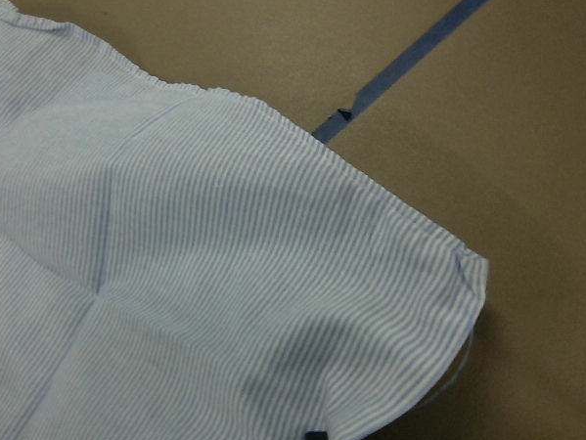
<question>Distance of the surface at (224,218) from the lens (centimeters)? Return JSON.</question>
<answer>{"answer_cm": 20.2}</answer>
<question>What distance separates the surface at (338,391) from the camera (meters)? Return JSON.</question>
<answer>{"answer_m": 0.168}</answer>
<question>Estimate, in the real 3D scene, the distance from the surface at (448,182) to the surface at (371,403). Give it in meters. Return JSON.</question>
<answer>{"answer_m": 0.098}</answer>
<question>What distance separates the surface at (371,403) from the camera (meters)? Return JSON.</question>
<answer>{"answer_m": 0.162}</answer>
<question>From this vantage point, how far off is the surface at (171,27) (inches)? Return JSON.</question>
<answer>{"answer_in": 11.1}</answer>
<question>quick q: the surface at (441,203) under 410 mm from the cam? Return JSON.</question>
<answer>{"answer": true}</answer>
